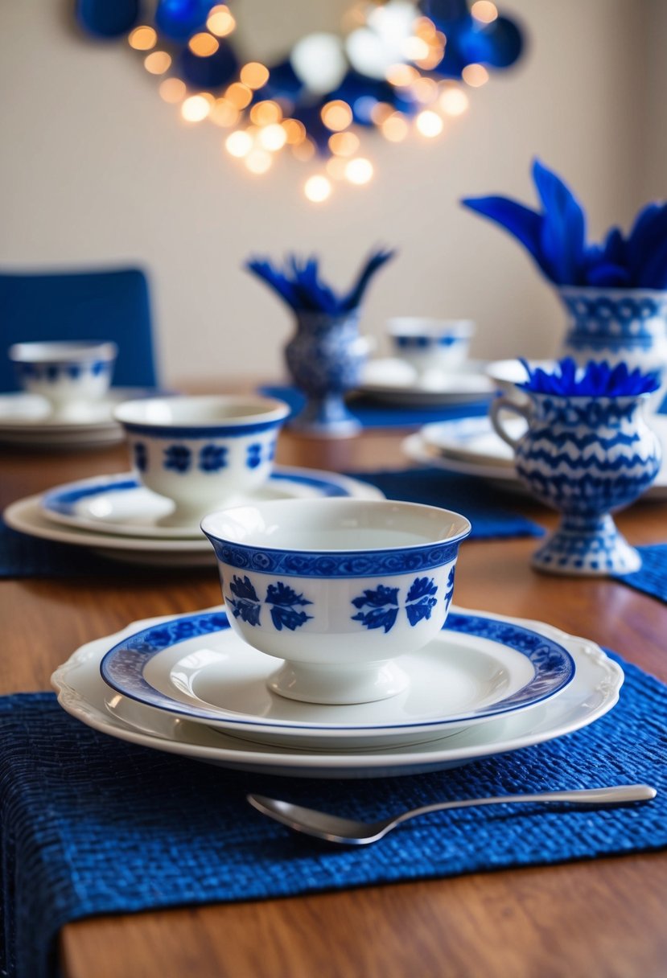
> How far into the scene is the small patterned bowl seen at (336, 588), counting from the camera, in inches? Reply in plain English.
The range from the camera to the small patterned bowl seen at (336, 588) is 31.3in.
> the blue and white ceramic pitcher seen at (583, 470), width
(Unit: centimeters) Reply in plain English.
The real-world width of the blue and white ceramic pitcher seen at (583, 470) is close to 9.1cm.
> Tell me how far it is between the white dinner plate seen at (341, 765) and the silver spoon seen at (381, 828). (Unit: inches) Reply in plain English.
The 3D distance between the white dinner plate seen at (341, 765) and the silver spoon seen at (381, 828) comes to 1.2in.
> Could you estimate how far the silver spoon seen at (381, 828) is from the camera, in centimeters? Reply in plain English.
The silver spoon seen at (381, 828) lies at roughly 73.0cm from the camera.
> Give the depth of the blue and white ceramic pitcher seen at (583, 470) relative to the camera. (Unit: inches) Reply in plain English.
The depth of the blue and white ceramic pitcher seen at (583, 470) is 44.6in.
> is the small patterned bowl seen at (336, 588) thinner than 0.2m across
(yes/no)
Yes
